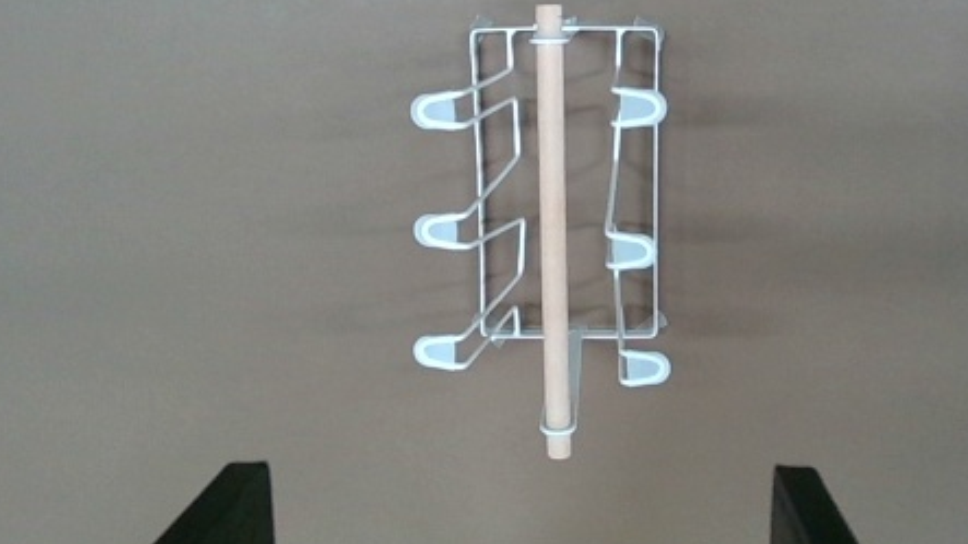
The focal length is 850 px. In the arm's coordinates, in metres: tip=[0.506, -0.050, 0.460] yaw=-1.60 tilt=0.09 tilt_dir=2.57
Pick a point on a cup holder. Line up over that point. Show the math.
Cup holder: pixel (545, 210)
Where the gripper would land: (590, 177)
Gap right in the picture ≈ -0.018 m
Gap up in the picture ≈ 0.008 m (measured in the arm's xy plane; from this camera angle, the point appears below the landing spot)
Picture right, in the arm's axes = (cos(yaw), sin(yaw)) = (cos(-1.60), sin(-1.60)) = (-0.029, -1.000)
Picture up, in the arm's axes = (-sin(yaw), cos(yaw)) = (1.000, -0.029)
Move = gap right * picture right + gap up * picture up = -0.018 * (-0.029, -1.000) + 0.008 * (1.000, -0.029) = (0.009, 0.018) m
Target = tip + move = (0.506, -0.050) + (0.009, 0.018) = (0.515, -0.032) m
Length of the move = sqrt(0.009^2 + 0.018^2) = 0.02012 m
Lined up before moving (within 0.02 m)? 0.02012 >= 0.02, so no
